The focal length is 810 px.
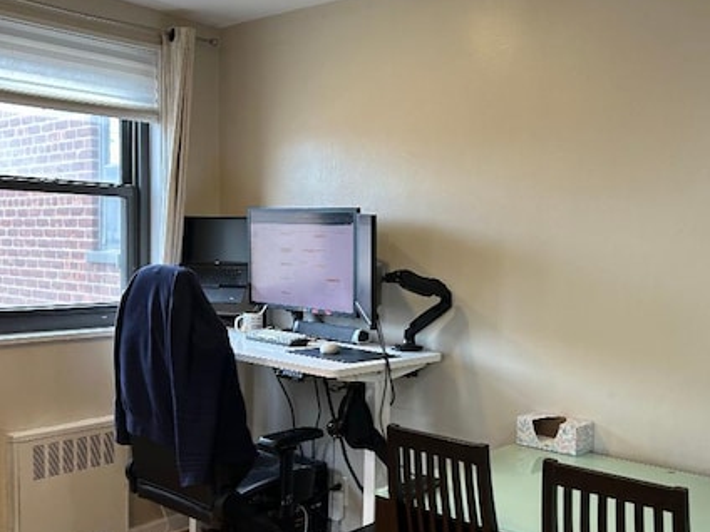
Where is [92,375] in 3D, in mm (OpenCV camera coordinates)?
(-1099, 462, 3439)

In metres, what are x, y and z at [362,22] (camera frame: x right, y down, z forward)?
(0.03, -0.96, 3.26)

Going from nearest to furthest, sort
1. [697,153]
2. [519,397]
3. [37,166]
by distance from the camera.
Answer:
1. [697,153]
2. [519,397]
3. [37,166]

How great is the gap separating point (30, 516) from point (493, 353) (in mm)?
1910

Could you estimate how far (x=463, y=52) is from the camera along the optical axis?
2925 mm

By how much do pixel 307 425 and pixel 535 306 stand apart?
1.27 m

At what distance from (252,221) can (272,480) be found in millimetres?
1077

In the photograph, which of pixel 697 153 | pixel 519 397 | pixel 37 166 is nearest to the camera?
pixel 697 153

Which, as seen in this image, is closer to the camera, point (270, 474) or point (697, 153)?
point (697, 153)

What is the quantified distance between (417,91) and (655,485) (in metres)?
1.95

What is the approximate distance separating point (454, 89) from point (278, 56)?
100 centimetres

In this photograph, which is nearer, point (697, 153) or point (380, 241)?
point (697, 153)

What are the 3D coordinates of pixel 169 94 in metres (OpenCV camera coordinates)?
(-0.80, -0.74, 3.59)

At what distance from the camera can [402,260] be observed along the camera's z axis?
3140 mm

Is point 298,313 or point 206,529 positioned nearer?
point 206,529

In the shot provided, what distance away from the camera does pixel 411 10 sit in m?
3.08

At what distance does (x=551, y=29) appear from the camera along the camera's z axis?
268 centimetres

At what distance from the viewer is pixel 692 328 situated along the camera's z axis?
2353 millimetres

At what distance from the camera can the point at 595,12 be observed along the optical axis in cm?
257

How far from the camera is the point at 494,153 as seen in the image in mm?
2837

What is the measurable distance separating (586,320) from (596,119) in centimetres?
64

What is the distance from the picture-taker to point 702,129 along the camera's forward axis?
2336 mm

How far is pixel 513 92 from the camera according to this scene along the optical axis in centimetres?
278
